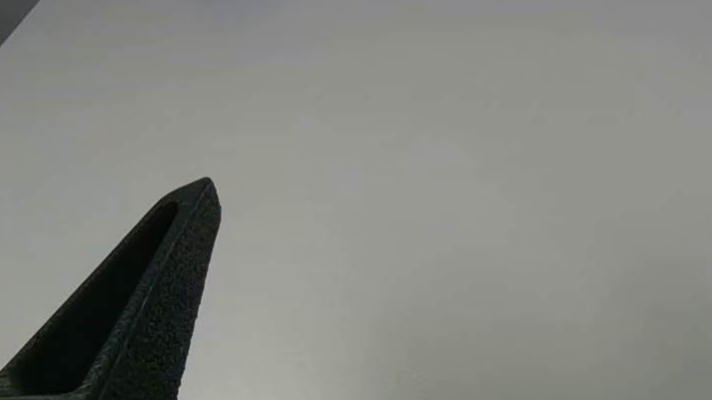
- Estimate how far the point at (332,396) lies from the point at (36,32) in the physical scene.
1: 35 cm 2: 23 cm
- 1
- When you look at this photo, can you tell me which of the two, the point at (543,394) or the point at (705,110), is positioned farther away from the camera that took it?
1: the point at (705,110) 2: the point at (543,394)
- 1
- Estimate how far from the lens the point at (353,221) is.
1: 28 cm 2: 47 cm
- 1
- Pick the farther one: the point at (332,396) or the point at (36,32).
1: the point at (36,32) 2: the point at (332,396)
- 1
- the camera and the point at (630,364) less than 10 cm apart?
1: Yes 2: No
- 2
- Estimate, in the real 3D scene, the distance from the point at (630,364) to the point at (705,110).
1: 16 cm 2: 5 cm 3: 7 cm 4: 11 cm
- 1
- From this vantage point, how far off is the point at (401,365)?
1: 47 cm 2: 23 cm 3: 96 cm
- 2
